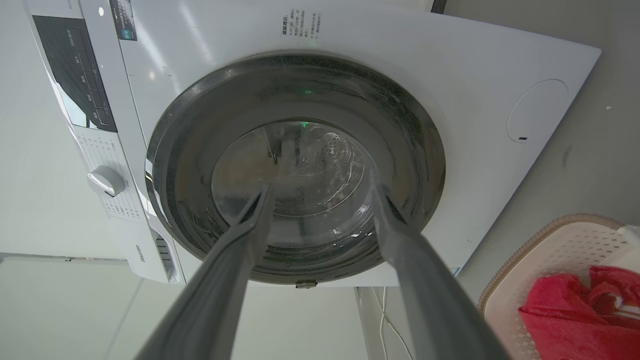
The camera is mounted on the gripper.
Where in the image can you see the basket? Answer: (550, 244)
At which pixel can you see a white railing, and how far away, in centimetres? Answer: not visible
